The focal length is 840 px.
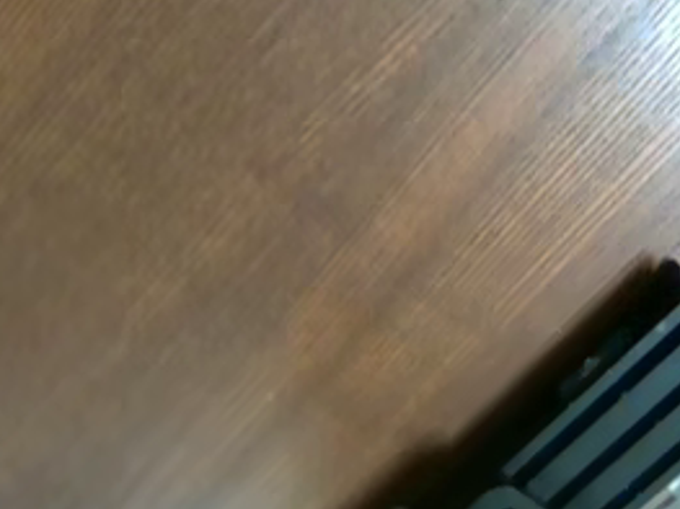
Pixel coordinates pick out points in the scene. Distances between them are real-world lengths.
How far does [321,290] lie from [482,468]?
0.10 metres

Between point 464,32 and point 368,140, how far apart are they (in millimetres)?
48

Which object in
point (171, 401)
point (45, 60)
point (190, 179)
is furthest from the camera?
point (171, 401)

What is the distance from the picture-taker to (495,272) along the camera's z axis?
12.43 inches

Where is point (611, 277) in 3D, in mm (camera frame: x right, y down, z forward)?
(100, 8, 321)

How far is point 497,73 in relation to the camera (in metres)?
0.28

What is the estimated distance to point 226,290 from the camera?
1.016ft

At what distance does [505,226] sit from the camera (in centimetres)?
30.8

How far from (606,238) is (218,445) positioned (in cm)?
16.8

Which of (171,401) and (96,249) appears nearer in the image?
(96,249)

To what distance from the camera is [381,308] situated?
31.8cm

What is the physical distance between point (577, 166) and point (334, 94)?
0.09 m

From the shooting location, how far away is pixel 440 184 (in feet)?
0.98

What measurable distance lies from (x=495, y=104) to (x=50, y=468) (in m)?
0.22

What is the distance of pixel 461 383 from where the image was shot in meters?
0.34

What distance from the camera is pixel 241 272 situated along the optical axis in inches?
12.09

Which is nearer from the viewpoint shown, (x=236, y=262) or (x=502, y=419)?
(x=236, y=262)

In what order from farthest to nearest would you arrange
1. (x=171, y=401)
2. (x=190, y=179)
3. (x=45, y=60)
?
(x=171, y=401)
(x=190, y=179)
(x=45, y=60)

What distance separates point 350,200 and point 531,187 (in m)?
0.06

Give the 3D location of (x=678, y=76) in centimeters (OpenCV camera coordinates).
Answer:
(11.5, -6.1, 28.9)

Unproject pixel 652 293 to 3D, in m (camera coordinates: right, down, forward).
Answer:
(0.115, 0.014, 0.322)

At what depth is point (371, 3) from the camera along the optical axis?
0.881ft

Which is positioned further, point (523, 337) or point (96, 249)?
point (523, 337)
